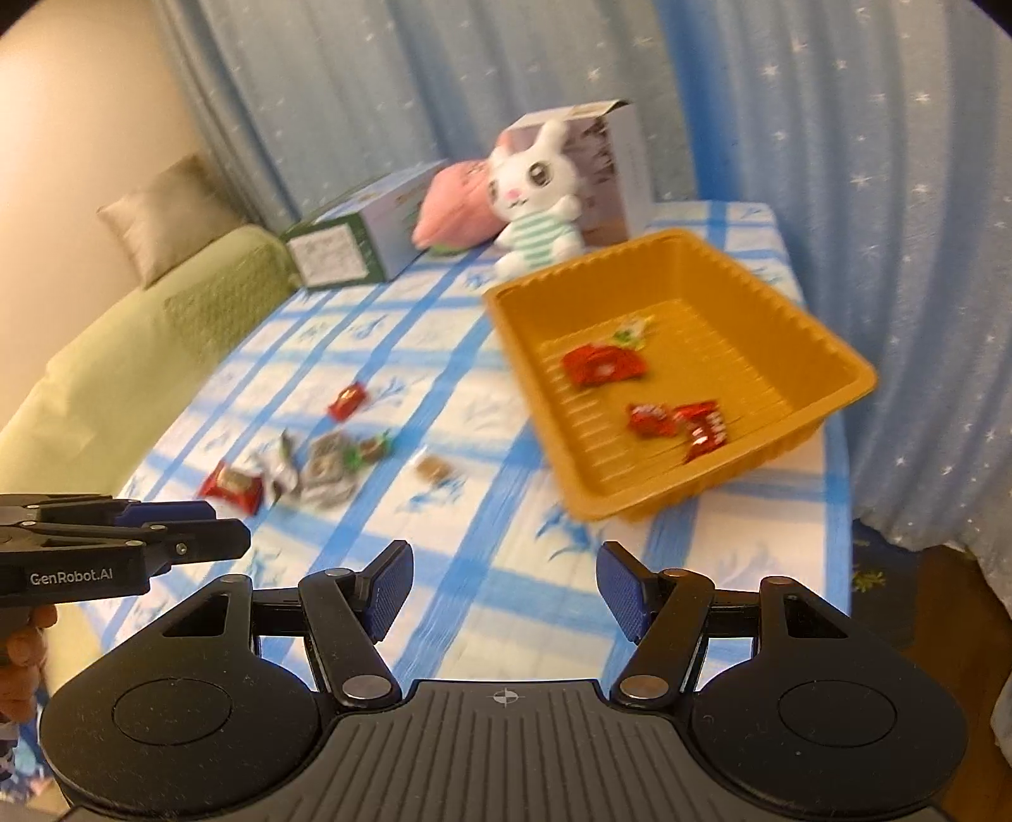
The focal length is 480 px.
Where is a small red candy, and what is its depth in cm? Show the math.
Pixel: (346, 403)
Opposite edges: (332, 417), (362, 386)
Span in pixels = sqrt((362 - 332)^2 + (417 - 386)^2) = 43 px
True span ≈ 4.5 cm
Depth = focal length * true span / span in pixels = 480 * 4.5 / 43 = 50.2 cm
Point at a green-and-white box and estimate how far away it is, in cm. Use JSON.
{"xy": [356, 241], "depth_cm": 65.3}
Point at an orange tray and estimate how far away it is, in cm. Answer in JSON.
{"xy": [728, 341], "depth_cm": 37.6}
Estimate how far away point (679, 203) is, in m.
0.648
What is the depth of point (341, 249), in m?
0.675
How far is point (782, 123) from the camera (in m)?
0.484
